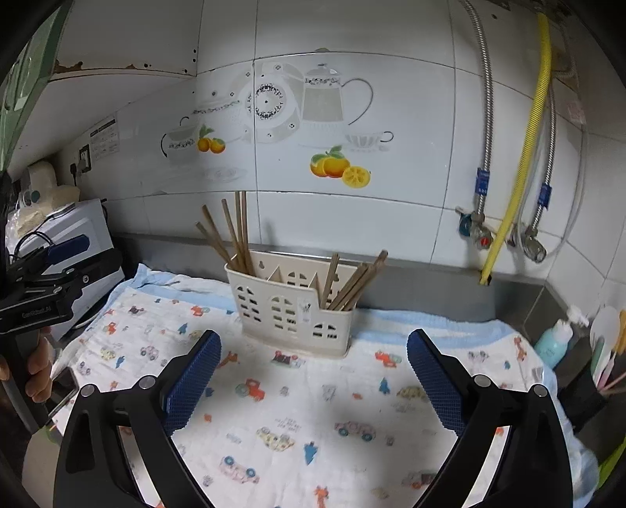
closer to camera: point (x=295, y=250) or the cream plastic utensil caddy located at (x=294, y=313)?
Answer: cream plastic utensil caddy located at (x=294, y=313)
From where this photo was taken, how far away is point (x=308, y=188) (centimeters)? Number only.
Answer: 39.8
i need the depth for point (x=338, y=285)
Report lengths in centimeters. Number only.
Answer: 36.4
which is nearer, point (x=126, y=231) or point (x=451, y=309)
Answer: point (x=451, y=309)
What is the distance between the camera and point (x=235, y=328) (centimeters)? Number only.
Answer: 42.5
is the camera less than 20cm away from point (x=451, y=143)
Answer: No.
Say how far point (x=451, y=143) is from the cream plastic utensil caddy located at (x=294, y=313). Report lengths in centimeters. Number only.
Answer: 36.4
